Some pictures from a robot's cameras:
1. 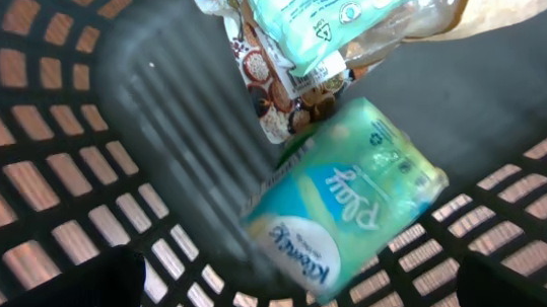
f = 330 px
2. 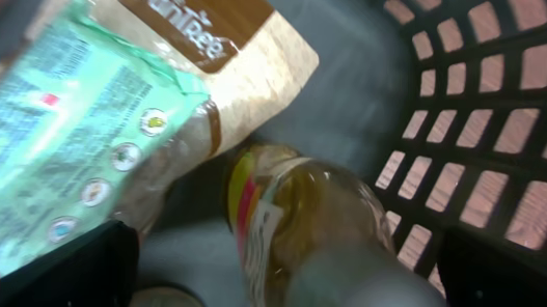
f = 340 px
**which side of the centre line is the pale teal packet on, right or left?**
left

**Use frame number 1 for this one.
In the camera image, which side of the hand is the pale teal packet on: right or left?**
right

